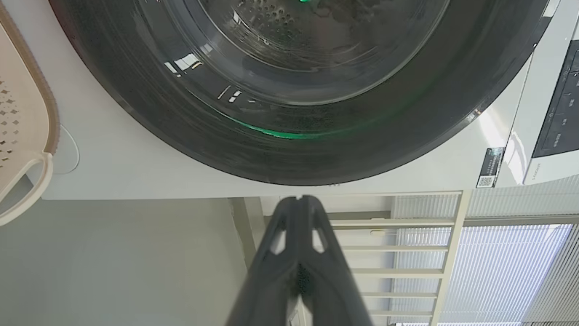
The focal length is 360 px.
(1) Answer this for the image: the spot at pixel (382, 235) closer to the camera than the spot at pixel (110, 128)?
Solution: no
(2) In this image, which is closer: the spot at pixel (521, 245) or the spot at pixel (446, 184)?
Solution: spot at pixel (446, 184)
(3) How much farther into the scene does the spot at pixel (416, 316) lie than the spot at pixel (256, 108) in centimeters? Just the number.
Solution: 148.7
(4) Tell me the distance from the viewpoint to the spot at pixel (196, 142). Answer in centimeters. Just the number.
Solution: 40.4
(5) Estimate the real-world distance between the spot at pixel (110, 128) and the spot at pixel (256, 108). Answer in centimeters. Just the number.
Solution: 20.2
